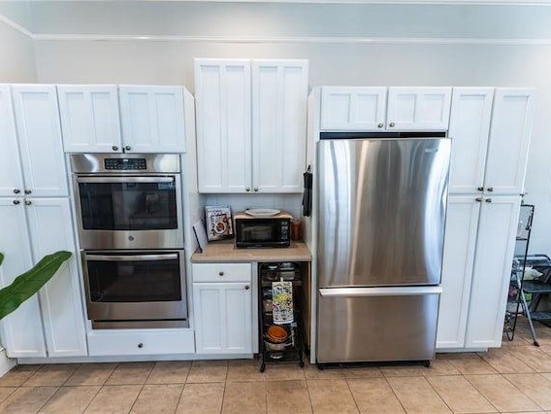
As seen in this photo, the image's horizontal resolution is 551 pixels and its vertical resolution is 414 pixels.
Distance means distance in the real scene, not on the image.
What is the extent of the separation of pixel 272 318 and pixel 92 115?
1932 millimetres

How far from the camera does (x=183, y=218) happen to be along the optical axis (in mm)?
1913

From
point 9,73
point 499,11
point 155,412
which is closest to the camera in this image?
point 155,412

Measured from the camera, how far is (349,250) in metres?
1.93

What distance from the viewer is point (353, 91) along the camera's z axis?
1886mm

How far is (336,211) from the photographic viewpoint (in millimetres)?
1886

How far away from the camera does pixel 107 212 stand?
1.84m

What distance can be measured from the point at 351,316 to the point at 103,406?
68.9 inches

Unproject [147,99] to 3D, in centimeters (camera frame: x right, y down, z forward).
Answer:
(-86, -72, 178)

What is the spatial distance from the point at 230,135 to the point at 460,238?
6.24ft

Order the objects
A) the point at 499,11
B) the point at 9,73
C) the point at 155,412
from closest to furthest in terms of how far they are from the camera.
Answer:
the point at 155,412
the point at 9,73
the point at 499,11

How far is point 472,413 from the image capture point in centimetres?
173

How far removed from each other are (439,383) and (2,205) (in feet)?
10.7

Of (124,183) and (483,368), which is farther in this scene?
(483,368)

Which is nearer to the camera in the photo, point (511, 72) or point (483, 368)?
point (483, 368)

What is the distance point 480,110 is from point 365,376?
2.05 m

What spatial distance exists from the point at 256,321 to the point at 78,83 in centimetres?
249

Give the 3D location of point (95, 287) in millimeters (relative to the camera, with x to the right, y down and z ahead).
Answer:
(-1321, 585, 1910)

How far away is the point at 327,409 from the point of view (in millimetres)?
1710

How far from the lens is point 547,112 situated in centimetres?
260

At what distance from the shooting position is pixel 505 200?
2048 millimetres

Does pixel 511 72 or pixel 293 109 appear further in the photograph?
pixel 511 72

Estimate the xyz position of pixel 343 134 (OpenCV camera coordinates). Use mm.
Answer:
(500, -537, 2035)
